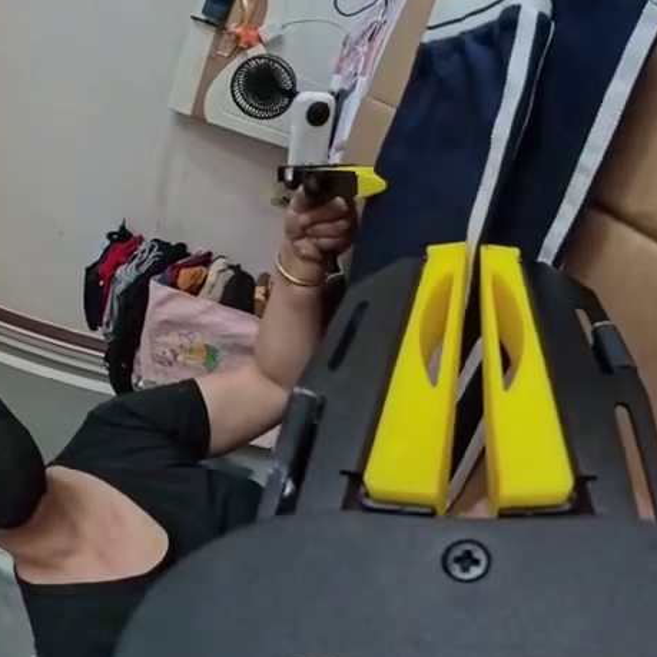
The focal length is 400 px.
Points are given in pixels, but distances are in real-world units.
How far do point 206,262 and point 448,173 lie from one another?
228.7 centimetres

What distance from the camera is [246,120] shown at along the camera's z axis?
195.5 centimetres

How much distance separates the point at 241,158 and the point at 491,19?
2194mm

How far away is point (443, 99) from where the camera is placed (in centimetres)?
38.5

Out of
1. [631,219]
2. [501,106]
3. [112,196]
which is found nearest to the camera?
[631,219]

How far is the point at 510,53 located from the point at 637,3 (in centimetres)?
10.8

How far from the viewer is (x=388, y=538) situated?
55mm

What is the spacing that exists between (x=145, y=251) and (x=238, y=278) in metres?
0.595

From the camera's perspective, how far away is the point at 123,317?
2222 millimetres

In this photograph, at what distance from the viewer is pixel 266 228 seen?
98.84 inches

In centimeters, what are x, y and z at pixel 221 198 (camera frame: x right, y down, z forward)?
(-68.3, -75.1, 238.4)

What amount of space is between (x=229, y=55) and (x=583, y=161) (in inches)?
84.48

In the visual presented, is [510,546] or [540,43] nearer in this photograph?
[510,546]

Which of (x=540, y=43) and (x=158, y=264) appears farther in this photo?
(x=158, y=264)

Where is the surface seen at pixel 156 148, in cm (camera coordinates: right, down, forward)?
(-107.7, -98.1, 219.0)

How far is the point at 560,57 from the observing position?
0.654 feet

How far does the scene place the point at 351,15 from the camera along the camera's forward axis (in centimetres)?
154.5

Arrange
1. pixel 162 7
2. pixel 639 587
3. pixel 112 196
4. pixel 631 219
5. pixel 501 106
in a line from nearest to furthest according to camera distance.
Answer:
pixel 639 587, pixel 631 219, pixel 501 106, pixel 162 7, pixel 112 196

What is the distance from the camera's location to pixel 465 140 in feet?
1.094

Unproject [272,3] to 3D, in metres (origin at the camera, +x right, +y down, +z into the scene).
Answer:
(-0.397, -1.528, 1.589)

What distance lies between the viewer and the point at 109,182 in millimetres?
2302

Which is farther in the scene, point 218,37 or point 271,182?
point 271,182

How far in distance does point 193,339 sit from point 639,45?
229.4cm
